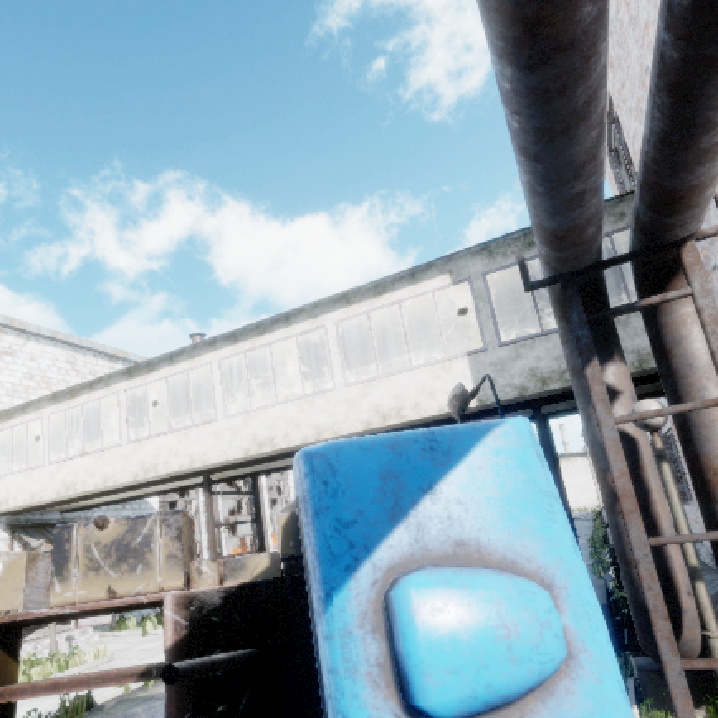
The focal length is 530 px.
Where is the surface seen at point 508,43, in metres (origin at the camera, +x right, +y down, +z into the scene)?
(0.72, -1.55, 2.86)

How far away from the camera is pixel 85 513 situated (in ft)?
61.1

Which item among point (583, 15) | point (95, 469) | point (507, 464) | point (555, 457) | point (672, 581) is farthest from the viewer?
point (95, 469)

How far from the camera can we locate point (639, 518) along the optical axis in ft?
16.0

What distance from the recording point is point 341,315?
38.5 feet

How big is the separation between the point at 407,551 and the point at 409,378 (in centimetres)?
753

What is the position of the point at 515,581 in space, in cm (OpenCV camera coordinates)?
(92, 134, 317)

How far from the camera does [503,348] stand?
10.2 metres

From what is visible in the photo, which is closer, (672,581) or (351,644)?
(351,644)

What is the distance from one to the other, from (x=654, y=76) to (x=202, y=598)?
18.1 feet

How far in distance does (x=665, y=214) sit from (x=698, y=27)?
2.08 m

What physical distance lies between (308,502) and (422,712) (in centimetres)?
142

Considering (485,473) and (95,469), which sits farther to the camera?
(95,469)

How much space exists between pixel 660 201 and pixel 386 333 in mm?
10456

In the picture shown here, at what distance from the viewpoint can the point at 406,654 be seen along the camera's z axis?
2886mm

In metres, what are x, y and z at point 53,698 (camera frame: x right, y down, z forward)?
(-6.30, 7.04, 9.81)

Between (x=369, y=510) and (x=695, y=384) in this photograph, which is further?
(x=695, y=384)

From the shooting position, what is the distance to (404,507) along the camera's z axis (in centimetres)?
351

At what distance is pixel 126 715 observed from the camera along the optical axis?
831 cm

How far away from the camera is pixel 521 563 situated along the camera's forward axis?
343 centimetres

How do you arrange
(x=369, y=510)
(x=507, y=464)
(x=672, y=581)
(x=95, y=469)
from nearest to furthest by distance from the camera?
1. (x=369, y=510)
2. (x=507, y=464)
3. (x=672, y=581)
4. (x=95, y=469)

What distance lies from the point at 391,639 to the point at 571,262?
388 centimetres

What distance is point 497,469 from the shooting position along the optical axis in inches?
147
